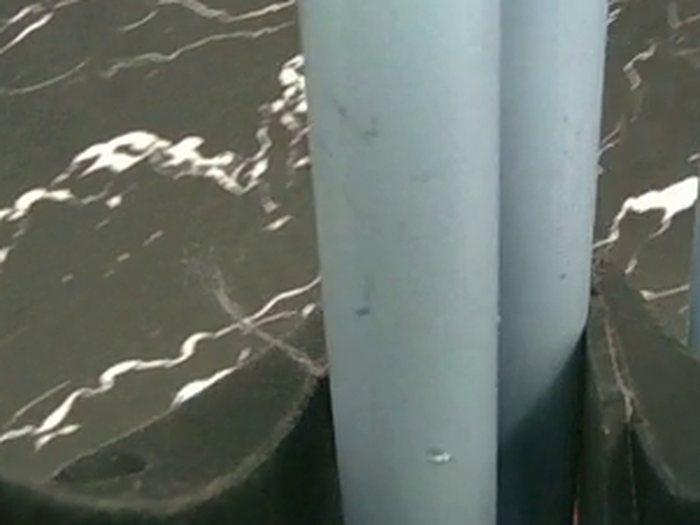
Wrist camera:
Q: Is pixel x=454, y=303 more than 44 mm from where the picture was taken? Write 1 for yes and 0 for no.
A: 1
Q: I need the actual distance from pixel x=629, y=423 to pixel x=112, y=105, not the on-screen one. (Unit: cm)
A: I'd say 33.2 cm.
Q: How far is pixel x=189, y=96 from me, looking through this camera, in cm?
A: Depth: 38.7 cm.
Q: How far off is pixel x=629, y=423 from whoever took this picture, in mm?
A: I'd say 82 mm.
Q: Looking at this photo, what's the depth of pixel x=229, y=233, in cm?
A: I'd estimate 34.7 cm.
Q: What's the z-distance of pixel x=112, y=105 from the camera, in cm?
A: Looks like 38.8 cm.
